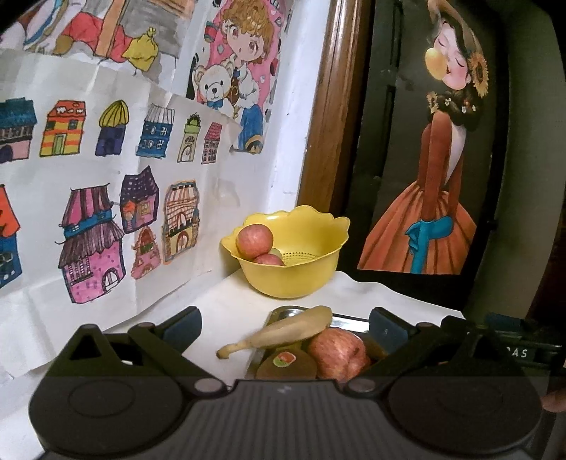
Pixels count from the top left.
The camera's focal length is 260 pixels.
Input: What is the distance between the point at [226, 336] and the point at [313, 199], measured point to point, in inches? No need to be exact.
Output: 15 in
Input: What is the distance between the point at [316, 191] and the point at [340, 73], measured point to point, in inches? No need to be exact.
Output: 11 in
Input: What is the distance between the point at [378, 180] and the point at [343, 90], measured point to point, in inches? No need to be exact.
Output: 14 in
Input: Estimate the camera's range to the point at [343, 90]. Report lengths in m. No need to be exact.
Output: 0.51 m
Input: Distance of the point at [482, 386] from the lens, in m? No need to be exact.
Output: 0.05 m
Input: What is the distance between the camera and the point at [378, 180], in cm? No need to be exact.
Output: 79 cm
